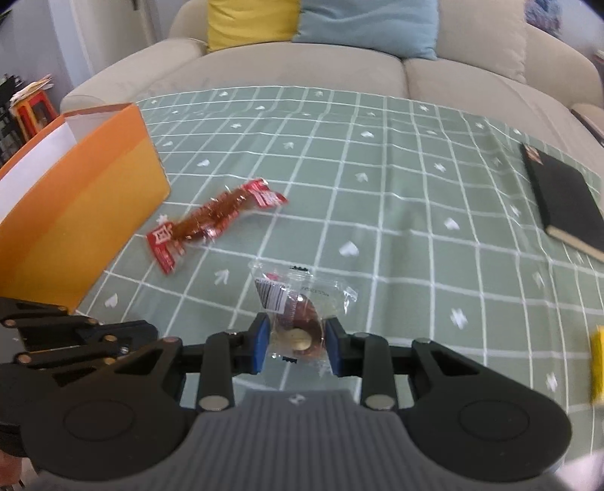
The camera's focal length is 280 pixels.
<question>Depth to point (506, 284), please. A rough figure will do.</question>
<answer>20 cm.</answer>
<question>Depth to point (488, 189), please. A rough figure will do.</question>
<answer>27 cm.</answer>
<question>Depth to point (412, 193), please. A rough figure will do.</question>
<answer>27 cm.</answer>
